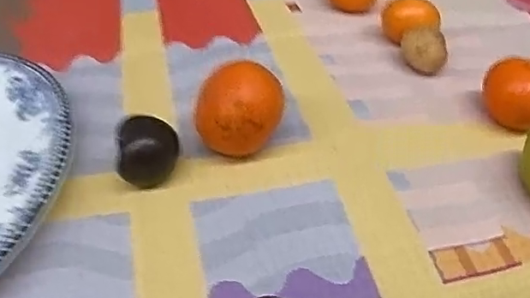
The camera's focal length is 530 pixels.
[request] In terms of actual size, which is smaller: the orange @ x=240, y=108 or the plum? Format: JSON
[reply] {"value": "plum"}
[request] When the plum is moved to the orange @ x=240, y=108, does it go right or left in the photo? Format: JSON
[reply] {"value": "right"}
